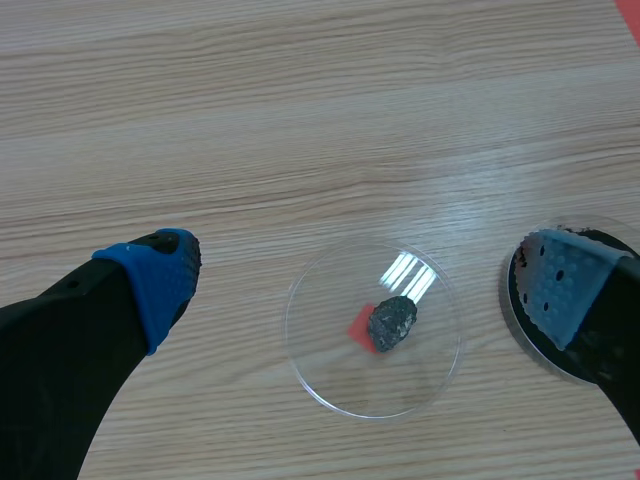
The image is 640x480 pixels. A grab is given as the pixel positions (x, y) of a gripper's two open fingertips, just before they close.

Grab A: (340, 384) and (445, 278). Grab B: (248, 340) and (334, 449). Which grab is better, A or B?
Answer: A

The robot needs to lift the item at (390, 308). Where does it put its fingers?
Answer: [[363, 295], [419, 354]]

